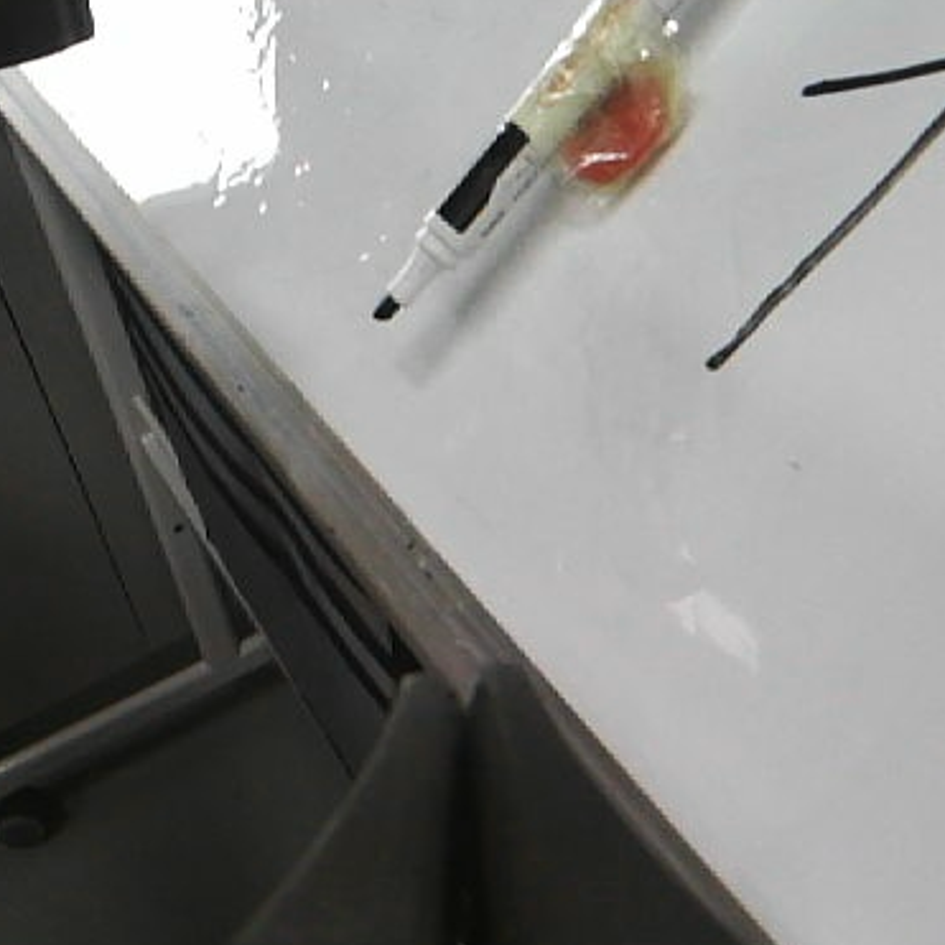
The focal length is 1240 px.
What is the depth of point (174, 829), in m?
1.384
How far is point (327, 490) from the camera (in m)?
0.339
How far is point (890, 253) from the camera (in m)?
0.255
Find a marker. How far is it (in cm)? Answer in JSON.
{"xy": [627, 21], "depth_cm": 30.4}
